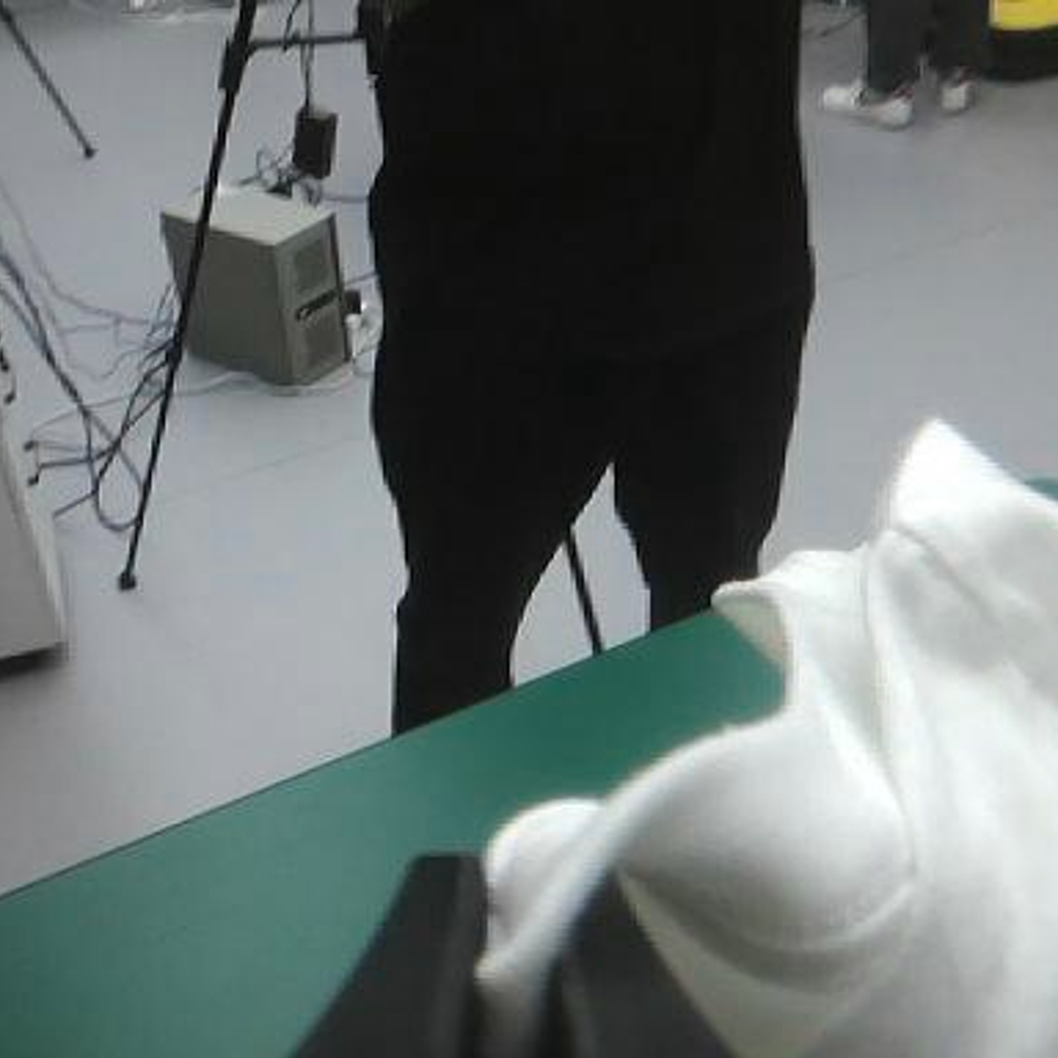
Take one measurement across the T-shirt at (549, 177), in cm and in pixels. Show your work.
Real size ≈ 36.2 cm
Opposite edges: (381, 177), (803, 177)
Size in pixels = 803 − 381 = 422 px
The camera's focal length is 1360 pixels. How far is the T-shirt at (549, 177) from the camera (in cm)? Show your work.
Distance from the camera = focal length × real size ÷ size in pixels = 1360 × 36.2 ÷ 422 = 116.7 cm
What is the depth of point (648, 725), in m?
0.860
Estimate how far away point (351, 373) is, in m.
2.875
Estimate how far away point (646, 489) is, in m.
1.371
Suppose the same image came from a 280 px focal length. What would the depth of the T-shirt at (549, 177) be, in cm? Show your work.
Distance from the camera = focal length × real size ÷ size in pixels = 280 × 36.2 ÷ 422 = 24.0 cm
